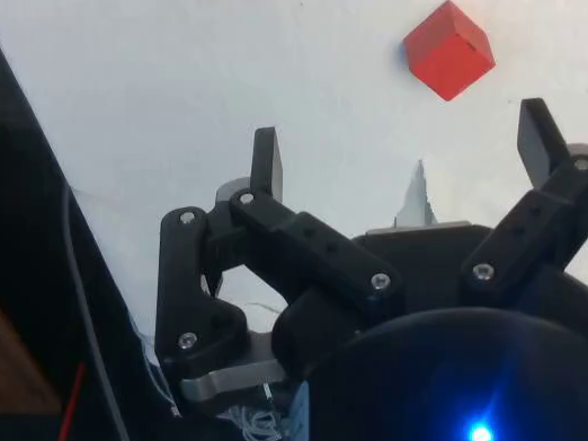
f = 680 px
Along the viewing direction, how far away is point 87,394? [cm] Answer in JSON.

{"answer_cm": 122.7}

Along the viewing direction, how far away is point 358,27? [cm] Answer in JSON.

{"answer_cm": 58.2}

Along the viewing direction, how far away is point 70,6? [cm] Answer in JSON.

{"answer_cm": 58.1}

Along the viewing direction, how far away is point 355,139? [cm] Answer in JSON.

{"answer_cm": 67.0}

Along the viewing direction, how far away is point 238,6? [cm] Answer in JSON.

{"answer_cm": 57.2}

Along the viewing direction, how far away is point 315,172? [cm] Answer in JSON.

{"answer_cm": 70.3}

